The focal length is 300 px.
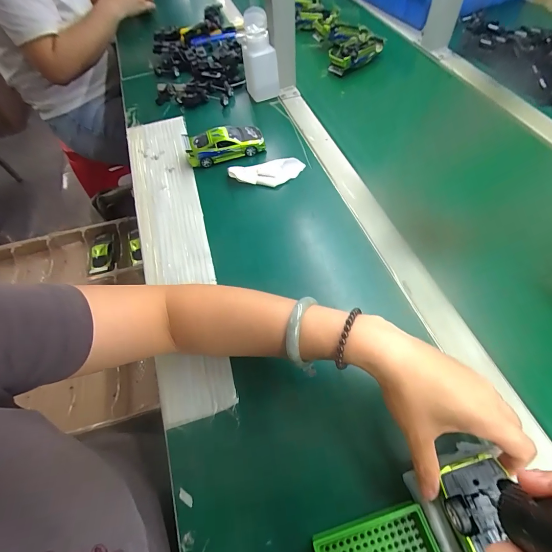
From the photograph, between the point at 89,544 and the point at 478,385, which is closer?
the point at 89,544

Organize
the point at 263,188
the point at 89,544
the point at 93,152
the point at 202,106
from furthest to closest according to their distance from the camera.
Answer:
1. the point at 93,152
2. the point at 202,106
3. the point at 263,188
4. the point at 89,544

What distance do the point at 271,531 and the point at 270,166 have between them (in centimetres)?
44.9

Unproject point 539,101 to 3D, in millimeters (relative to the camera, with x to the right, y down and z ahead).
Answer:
(458, -303, 530)

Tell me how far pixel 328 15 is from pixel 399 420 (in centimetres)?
85.7

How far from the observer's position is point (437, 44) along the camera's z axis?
651mm

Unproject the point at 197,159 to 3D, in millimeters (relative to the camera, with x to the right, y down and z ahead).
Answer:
(-128, -190, 497)

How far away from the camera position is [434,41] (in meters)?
0.646

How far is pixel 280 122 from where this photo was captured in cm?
58.1

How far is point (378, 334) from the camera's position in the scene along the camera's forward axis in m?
0.241

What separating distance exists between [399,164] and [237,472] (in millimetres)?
828

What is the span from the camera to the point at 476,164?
780 mm

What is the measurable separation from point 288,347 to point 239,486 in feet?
0.471

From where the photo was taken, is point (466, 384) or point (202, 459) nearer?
point (466, 384)

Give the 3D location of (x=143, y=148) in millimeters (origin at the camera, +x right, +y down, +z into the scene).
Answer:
(-241, -232, 557)

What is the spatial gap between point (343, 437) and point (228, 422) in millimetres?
115

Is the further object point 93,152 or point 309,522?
point 93,152

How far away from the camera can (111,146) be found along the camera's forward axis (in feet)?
3.098

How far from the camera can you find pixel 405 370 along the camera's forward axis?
0.227 meters

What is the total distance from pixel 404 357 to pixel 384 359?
1.5cm

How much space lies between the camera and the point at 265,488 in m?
0.282

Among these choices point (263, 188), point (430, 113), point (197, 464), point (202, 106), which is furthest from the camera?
point (430, 113)

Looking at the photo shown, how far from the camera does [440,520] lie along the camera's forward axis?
23.1 cm
